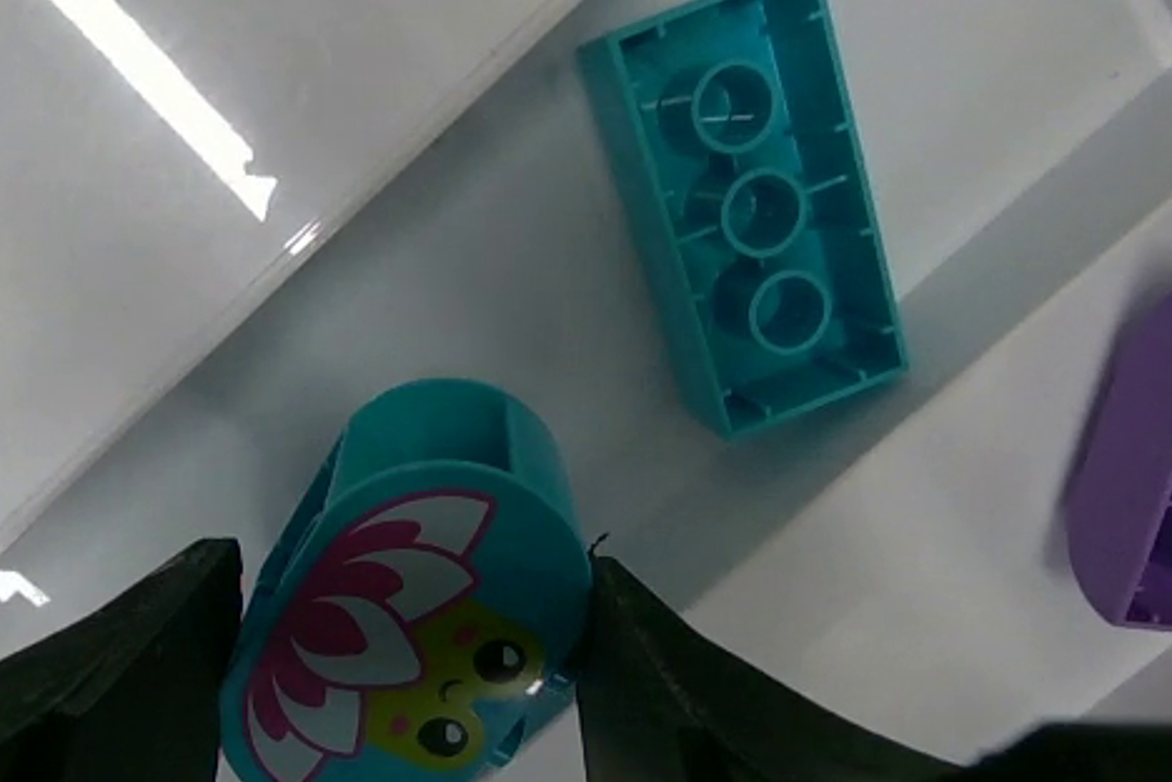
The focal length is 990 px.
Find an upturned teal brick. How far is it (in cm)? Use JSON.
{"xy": [770, 199], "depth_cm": 15.0}
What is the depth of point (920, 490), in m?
0.187
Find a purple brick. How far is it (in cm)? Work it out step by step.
Pixel: (1170, 462)
Edges: (1153, 304), (1153, 627)
Size in the image = 627 - 304 = 323 px
True size ~ 5.8 cm
Distance from the camera = focal length * true size / size in the image = 990 * 5.8 / 323 = 17.8 cm
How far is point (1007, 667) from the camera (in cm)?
20.1
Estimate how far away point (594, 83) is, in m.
0.152
